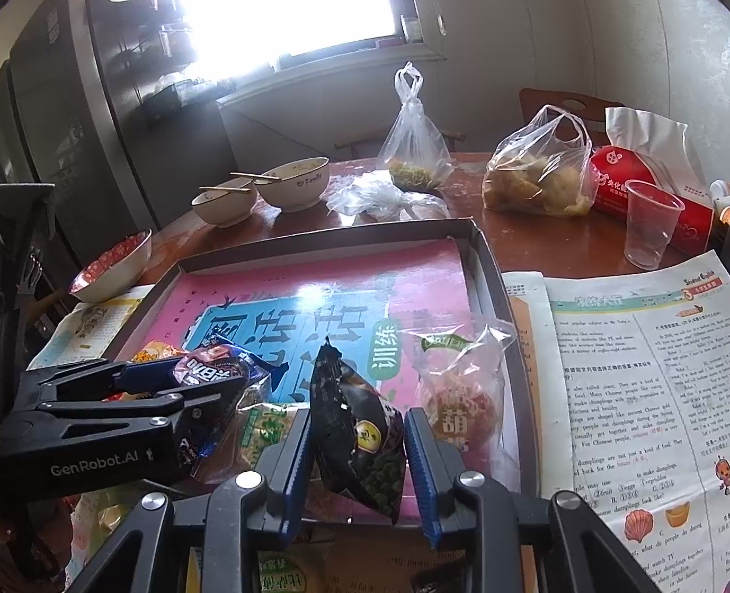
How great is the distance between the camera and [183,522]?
5.6cm

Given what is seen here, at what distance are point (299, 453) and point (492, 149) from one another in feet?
4.294

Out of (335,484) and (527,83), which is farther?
(527,83)

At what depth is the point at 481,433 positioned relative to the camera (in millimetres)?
113

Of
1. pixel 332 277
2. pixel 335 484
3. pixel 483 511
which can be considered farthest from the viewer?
pixel 332 277

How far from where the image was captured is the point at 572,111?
800mm

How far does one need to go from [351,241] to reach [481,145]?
1.099m

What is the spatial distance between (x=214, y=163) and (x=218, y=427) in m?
1.258

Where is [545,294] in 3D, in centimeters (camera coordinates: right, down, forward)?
(13.6, -0.5, 21.8)

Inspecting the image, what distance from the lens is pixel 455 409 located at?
0.115 meters

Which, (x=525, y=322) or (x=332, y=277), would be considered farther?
(x=332, y=277)

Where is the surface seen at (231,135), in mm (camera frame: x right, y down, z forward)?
(-566, -708, 1197)

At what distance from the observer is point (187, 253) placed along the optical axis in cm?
44.2

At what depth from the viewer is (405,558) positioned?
10.8cm

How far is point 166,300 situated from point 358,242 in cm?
20.4

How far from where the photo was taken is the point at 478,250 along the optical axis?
236 mm

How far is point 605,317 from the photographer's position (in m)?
0.196

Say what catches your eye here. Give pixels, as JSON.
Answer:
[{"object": "clear cup", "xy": [650, 223]}]
